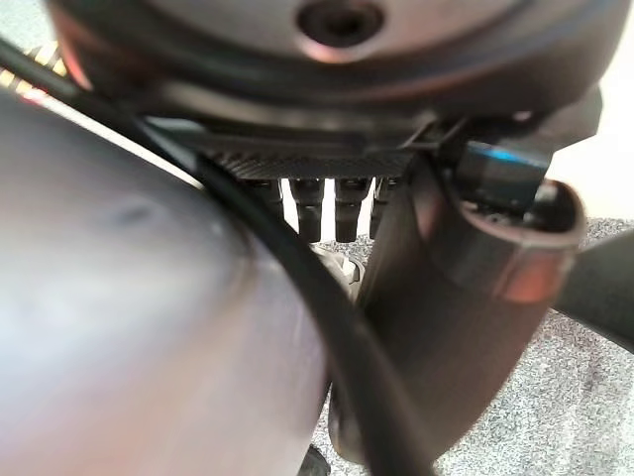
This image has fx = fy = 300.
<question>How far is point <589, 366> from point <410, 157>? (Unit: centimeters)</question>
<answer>Roughly 65.1 centimeters.</answer>
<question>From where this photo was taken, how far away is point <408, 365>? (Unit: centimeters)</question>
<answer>Roughly 6.6 centimeters.</answer>
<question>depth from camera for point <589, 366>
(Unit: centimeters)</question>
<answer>Roughly 51.5 centimeters.</answer>
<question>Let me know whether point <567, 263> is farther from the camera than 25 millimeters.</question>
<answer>Yes.</answer>
